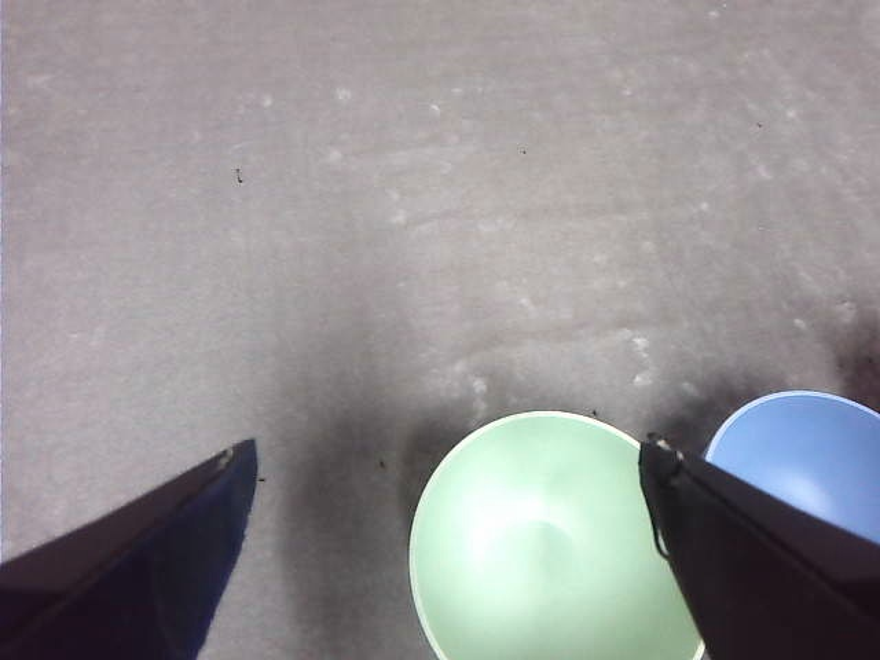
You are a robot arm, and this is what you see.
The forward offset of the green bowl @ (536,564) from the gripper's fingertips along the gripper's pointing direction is 18cm.
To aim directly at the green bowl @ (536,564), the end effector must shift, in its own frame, down.
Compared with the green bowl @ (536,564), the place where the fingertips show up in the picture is higher.
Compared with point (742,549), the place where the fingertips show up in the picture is higher.
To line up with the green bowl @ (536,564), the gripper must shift right.
